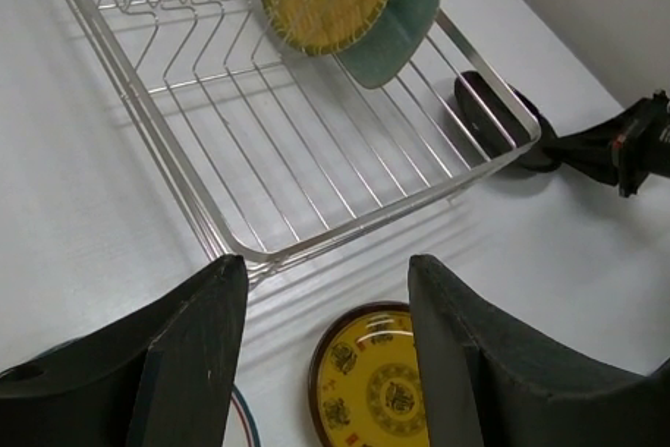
1. quick check: the rack at x=282, y=159 to the left of gripper? Return JSON.
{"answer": true}
2. In screen terms, is the rack at x=282, y=159 up or down from the teal plate at x=380, y=54? Return JSON.
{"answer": "down"}
3. which direction should the gripper slide sideways so it gets closer to the teal plate at x=380, y=54? Return JSON.
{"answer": "right"}
4. Moving 5.4 in along the pointing direction, do the gripper's fingertips overshoot the rack at x=282, y=159? Return JSON.
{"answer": false}
5. Would the fingertips stop short of the teal plate at x=380, y=54 with the gripper advancing 30 in? Return JSON.
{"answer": false}
